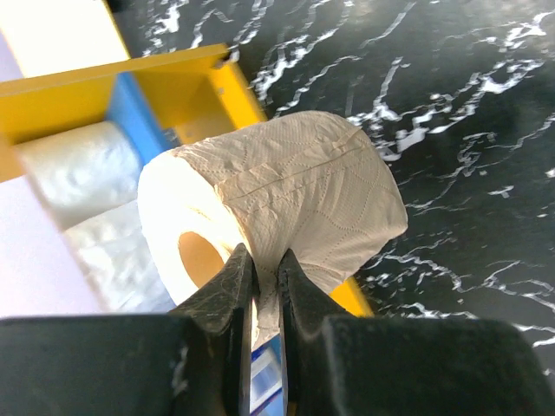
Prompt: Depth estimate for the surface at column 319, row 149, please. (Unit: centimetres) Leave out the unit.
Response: 16.2

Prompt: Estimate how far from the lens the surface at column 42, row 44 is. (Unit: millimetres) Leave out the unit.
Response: 579

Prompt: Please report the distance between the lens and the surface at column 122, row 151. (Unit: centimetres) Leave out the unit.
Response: 37.2

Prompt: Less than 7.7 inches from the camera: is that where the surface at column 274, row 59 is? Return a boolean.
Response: False

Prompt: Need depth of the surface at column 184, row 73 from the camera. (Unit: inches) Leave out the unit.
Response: 16.0

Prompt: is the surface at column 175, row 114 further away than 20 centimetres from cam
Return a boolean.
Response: True

